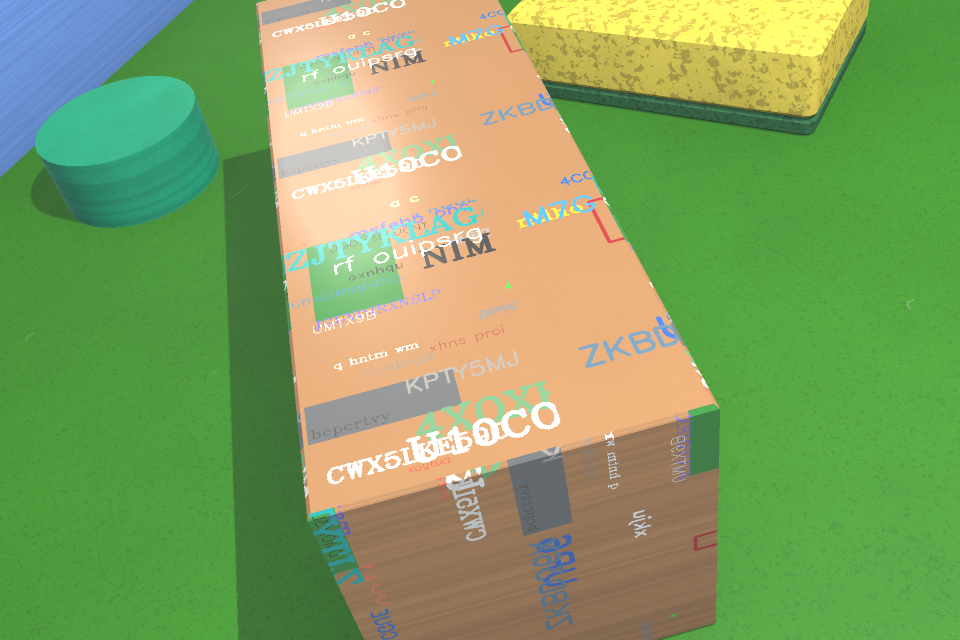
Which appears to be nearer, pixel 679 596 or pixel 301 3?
pixel 679 596

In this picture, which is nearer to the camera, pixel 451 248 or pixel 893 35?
pixel 451 248

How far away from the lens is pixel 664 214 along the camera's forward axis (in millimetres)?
307

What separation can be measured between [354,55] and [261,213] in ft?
0.311

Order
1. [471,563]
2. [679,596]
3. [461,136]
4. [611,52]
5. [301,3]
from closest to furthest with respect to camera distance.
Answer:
[471,563]
[679,596]
[461,136]
[301,3]
[611,52]

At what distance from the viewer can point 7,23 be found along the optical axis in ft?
1.255

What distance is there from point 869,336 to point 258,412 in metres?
0.167

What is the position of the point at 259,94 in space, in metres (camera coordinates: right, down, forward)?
(-0.092, -0.094, 0.404)

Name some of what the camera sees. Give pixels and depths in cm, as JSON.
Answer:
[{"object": "sponge", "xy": [696, 55], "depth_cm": 32.4}]

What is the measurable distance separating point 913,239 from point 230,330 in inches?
8.05

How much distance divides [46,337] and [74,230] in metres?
0.057

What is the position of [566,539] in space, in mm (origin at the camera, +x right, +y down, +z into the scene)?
(15, 39, 174)

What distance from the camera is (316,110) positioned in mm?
246

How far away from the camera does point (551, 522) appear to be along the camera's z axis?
16.9cm

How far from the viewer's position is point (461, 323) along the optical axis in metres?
0.182

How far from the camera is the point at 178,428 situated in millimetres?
273

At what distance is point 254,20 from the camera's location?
0.457m

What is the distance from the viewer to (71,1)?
0.411m
